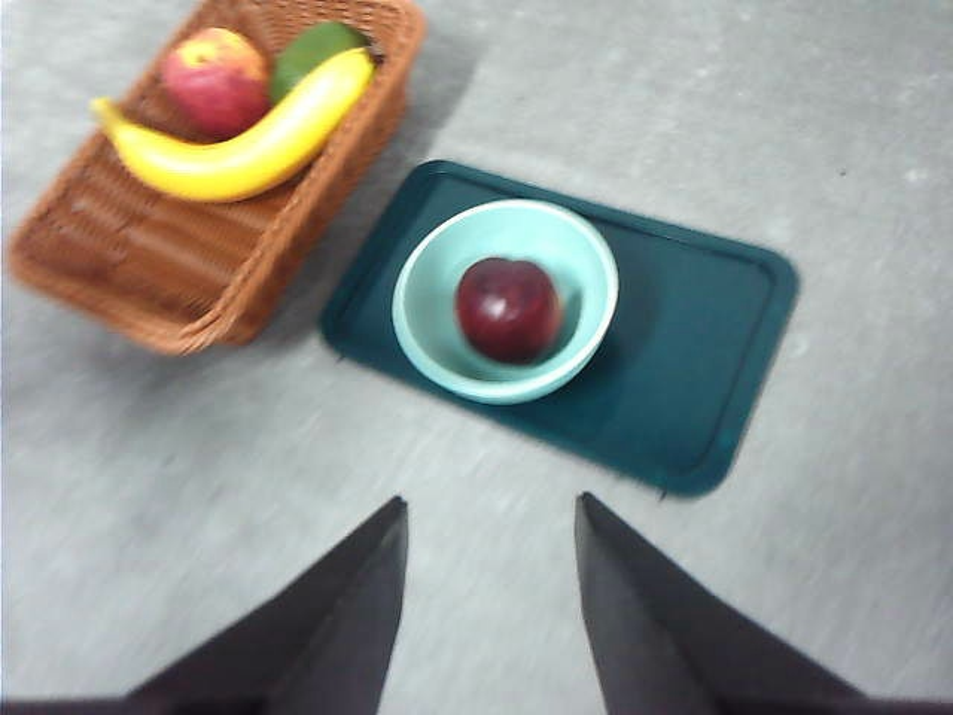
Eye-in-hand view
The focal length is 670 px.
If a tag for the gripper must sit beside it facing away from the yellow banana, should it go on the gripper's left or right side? right
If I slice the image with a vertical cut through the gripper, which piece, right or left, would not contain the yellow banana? right
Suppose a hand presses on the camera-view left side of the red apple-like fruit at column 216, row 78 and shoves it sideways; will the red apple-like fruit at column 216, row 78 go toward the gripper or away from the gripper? toward the gripper
